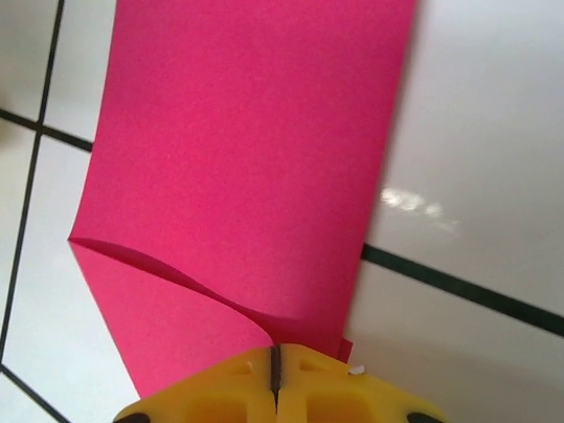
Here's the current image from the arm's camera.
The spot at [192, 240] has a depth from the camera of 12 cm.
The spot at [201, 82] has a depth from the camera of 12 cm.
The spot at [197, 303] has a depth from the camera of 12 cm.
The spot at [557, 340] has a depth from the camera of 8 cm.
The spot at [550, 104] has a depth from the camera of 8 cm.
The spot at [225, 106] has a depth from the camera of 11 cm.
